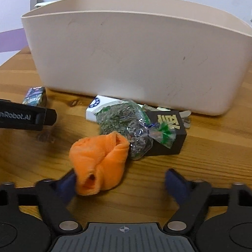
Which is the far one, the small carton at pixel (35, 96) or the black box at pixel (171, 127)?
The small carton.
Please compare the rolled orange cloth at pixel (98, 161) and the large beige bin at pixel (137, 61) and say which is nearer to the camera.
The rolled orange cloth.
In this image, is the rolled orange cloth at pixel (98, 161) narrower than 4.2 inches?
Yes.
